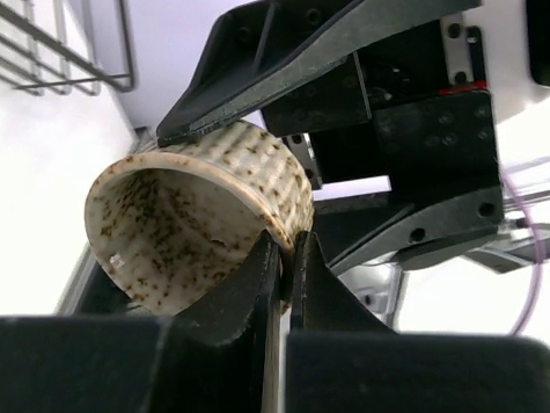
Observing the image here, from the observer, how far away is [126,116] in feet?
2.468

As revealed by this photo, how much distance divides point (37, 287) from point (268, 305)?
0.415m

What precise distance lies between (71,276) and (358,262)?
398mm

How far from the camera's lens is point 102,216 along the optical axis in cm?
15.1

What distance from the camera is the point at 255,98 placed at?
0.455 ft

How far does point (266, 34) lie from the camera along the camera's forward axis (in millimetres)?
163

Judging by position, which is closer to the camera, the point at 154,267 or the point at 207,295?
the point at 207,295

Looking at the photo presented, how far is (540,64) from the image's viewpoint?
6.82 inches

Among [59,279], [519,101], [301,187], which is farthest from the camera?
[59,279]

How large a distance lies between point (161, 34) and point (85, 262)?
35.2 cm

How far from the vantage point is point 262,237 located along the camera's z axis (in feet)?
0.440

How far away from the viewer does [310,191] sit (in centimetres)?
16.0

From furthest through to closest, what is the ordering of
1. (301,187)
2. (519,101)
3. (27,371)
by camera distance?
1. (519,101)
2. (301,187)
3. (27,371)

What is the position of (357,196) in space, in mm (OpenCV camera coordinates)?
(39, -5, 213)

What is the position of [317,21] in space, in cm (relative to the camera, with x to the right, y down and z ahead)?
(1.7, -7.2, 17.3)

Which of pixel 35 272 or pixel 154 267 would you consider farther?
pixel 35 272

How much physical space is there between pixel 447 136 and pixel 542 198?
77.5 centimetres

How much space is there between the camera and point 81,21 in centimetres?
61.1

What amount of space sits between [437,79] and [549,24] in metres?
0.047

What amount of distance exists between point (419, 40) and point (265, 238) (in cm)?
11.5

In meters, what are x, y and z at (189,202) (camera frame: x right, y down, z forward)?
(-0.032, -0.002, 0.173)

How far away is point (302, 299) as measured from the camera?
3.51 inches

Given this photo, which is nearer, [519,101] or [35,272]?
[519,101]
